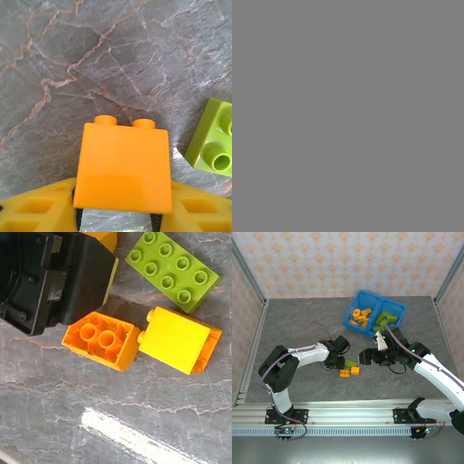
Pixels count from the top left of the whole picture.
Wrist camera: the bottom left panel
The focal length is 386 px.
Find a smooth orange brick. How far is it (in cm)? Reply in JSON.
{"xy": [180, 338], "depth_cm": 24.2}
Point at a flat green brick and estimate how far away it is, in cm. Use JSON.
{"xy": [172, 268], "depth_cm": 26.7}
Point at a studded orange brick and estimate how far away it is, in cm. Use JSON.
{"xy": [101, 340], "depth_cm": 27.7}
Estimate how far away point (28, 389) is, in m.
0.358
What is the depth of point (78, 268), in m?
0.236
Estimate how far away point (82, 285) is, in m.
0.243
